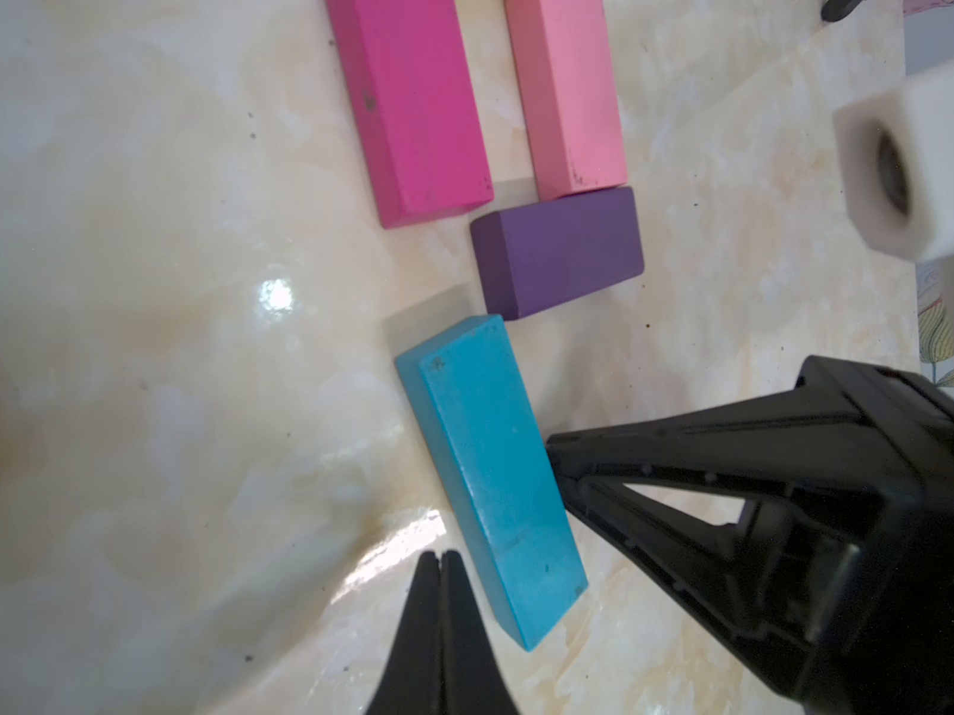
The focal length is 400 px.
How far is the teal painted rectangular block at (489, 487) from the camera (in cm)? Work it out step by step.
Physical size ~ 3.0 cm
Edge pixels: (451, 503), (549, 464)
Size in pixels = sqrt((549 - 451)**2 + (503 - 464)**2) = 105 px
Distance from the camera = focal length * physical size / size in pixels = 400 * 3.0 / 105 = 11.4 cm
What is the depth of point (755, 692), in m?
0.22
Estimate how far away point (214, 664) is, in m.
0.09
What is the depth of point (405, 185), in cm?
9.4
